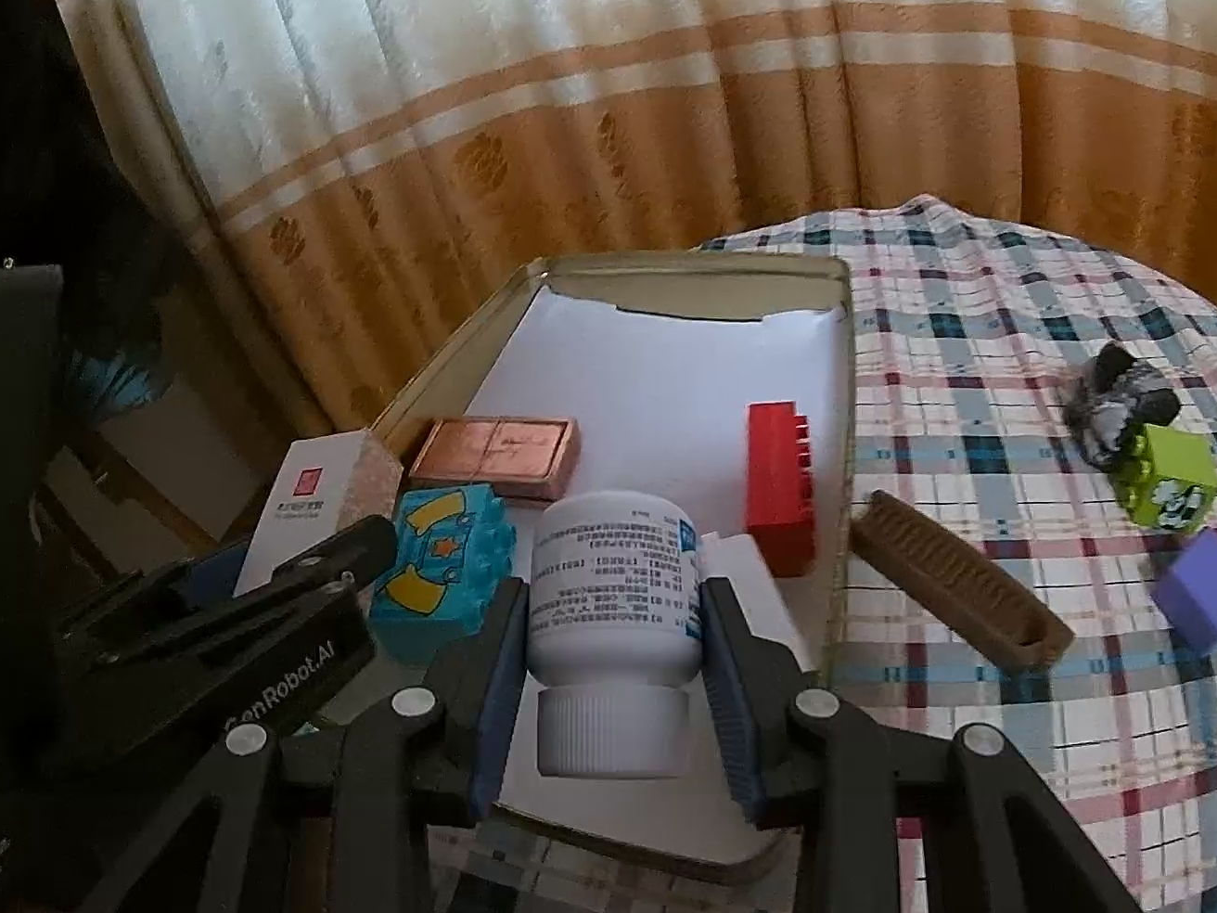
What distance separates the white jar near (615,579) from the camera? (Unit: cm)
Estimated at 10.2 centimeters.
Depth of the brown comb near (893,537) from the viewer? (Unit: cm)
It's roughly 19.0 centimeters from the lens.
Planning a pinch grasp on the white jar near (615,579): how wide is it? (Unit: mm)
The white jar near (615,579): about 32 millimeters.
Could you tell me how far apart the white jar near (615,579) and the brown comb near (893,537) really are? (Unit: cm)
I get 13.6 centimeters.
